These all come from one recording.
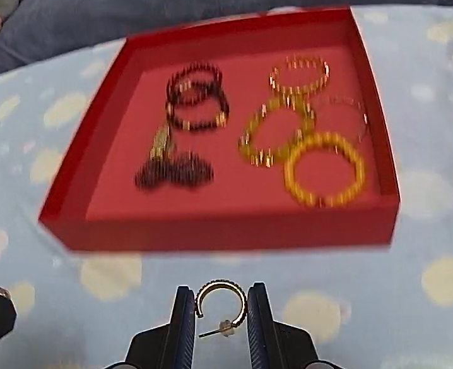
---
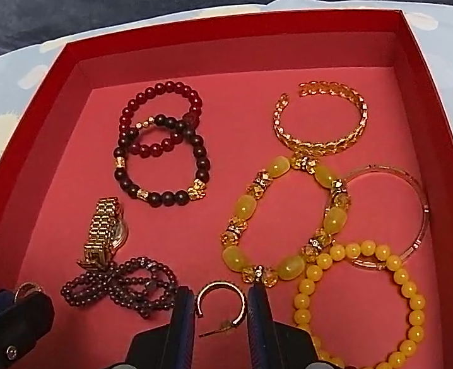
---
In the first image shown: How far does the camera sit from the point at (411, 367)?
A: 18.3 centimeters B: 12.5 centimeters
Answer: A
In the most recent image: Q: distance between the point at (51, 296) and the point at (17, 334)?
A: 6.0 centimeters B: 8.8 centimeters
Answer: B
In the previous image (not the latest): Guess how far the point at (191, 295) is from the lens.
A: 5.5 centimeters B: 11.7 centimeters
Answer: B
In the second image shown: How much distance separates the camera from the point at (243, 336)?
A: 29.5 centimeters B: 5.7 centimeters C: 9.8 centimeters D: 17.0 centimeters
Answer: D
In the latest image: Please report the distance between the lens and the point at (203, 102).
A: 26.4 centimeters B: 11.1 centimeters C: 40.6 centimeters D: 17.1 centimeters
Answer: A
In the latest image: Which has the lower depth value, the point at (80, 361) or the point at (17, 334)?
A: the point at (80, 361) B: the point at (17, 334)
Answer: B
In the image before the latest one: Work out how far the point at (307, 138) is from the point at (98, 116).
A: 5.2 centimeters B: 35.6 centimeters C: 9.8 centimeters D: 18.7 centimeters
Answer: D
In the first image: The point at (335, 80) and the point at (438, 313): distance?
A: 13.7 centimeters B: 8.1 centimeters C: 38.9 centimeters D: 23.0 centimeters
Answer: D
